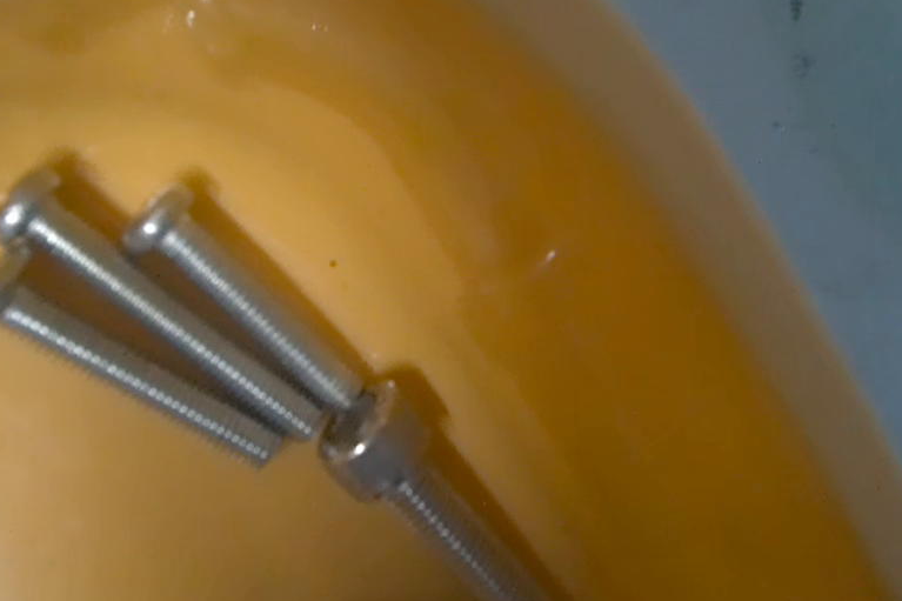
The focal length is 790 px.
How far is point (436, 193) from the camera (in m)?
0.11
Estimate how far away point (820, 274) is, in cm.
13.1
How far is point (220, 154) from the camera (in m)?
0.10
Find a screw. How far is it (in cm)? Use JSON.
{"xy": [35, 221], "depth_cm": 8.9}
